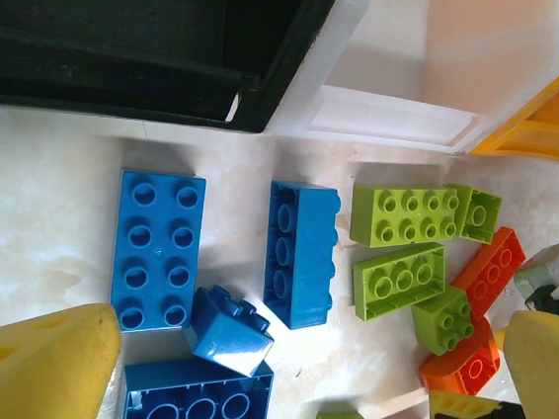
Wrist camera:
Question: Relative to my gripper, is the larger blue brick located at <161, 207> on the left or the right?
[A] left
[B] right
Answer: [A]

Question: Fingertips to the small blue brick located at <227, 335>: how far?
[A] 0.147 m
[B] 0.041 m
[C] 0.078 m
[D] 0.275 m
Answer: [C]

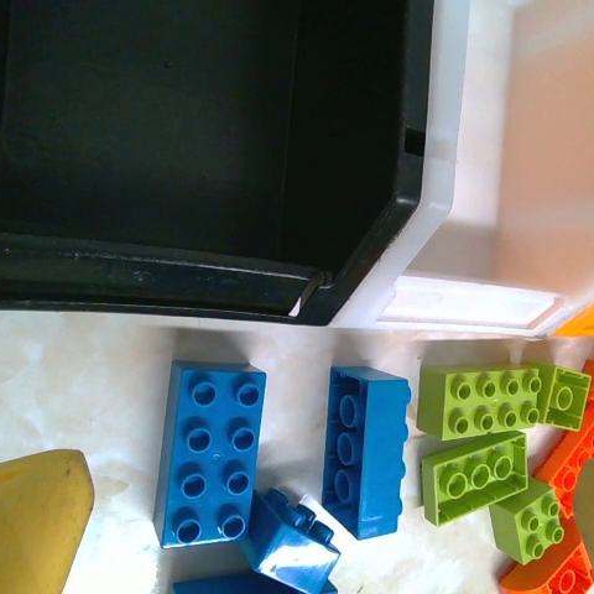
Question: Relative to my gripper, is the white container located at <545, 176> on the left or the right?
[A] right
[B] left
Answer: [A]

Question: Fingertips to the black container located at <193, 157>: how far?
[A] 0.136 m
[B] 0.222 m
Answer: [A]

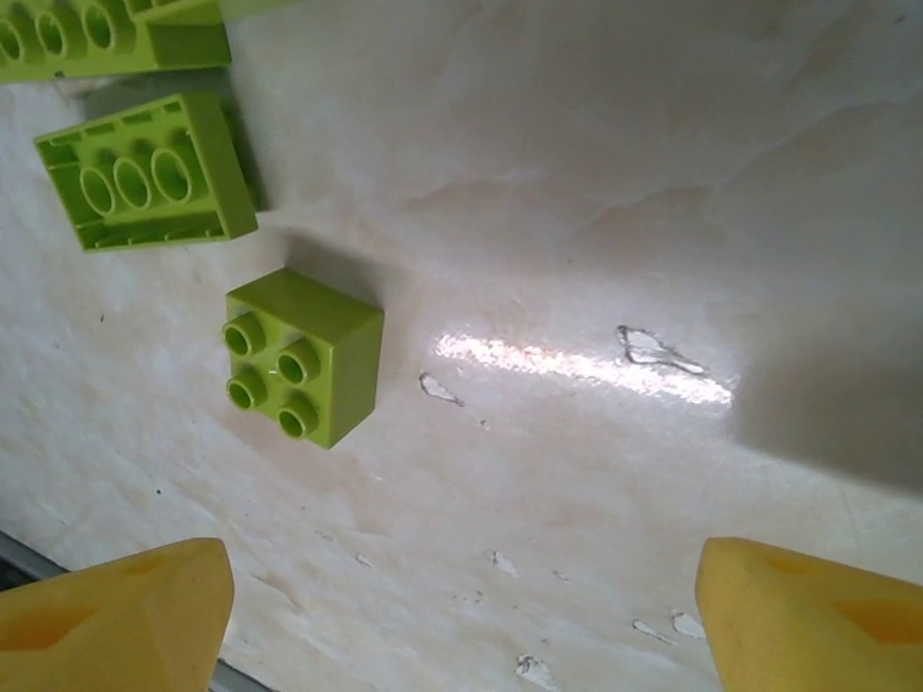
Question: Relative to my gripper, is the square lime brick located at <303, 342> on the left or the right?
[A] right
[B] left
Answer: [B]

